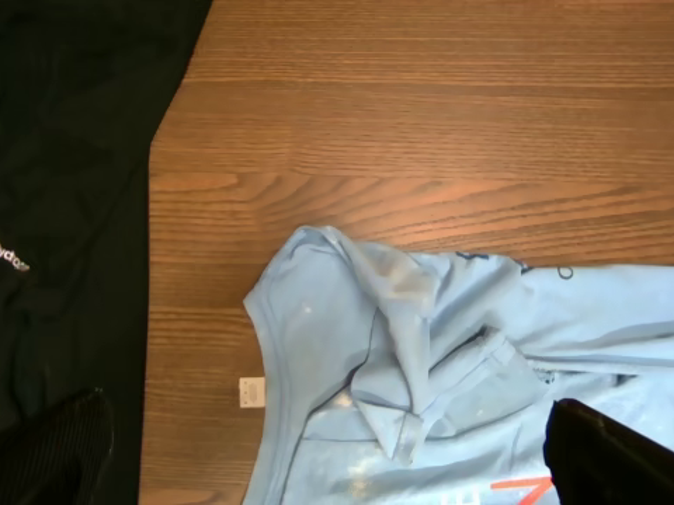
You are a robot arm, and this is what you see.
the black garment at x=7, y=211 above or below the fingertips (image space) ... above
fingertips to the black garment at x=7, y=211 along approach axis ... 0.300 m
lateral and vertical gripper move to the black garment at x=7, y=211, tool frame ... 0.284 m to the left, 0.069 m down
